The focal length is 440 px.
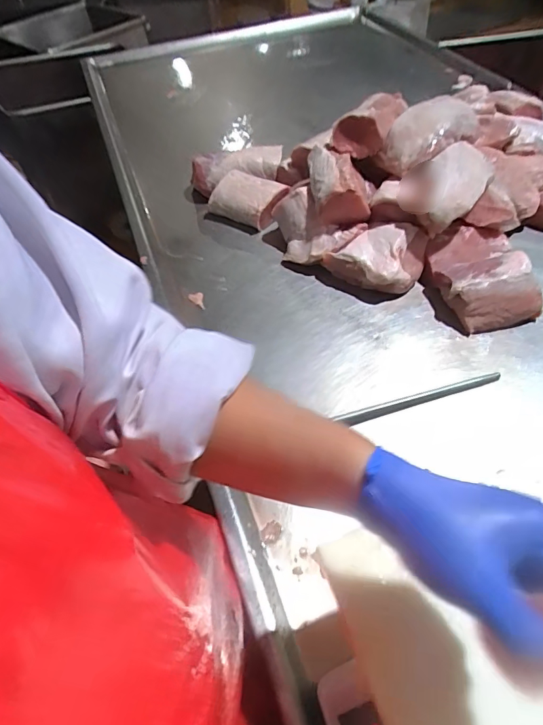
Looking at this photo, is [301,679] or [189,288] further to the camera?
[189,288]

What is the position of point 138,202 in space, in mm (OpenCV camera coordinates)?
(-312, -373, 1037)

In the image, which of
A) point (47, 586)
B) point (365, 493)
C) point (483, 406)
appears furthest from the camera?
point (483, 406)

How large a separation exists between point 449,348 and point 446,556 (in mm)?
542

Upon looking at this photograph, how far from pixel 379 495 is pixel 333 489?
1.42 inches

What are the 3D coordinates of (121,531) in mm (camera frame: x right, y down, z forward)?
(-87, 97, 255)

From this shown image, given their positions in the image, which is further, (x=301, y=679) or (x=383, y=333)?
(x=383, y=333)

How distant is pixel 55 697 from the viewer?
0.186 meters

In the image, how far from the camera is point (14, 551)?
186 mm

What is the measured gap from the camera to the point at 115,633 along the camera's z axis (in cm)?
22.8

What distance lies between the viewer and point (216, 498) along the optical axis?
576mm

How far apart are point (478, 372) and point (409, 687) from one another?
484 mm

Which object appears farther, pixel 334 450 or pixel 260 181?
pixel 260 181

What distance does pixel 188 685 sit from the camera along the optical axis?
0.271 meters

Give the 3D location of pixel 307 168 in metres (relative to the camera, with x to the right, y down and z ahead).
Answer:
(0.073, -0.394, 0.902)

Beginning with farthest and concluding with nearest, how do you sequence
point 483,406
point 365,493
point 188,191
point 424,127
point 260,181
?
point 188,191 → point 260,181 → point 424,127 → point 483,406 → point 365,493

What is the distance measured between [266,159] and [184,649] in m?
1.002

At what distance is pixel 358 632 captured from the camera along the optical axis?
347mm

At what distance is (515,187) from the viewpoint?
870 mm

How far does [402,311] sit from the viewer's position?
2.585ft

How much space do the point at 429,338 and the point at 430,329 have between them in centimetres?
1.9

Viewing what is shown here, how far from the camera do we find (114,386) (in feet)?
0.996

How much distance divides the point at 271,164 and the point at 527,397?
73.5cm
